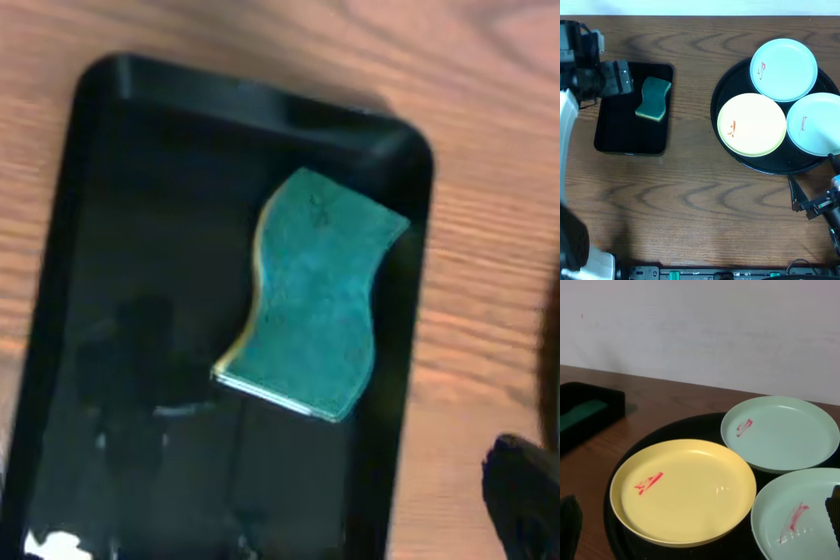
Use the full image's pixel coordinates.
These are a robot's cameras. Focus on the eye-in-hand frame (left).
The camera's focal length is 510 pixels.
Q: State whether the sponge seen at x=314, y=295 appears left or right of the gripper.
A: right
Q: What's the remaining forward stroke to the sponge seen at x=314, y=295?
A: 160 mm
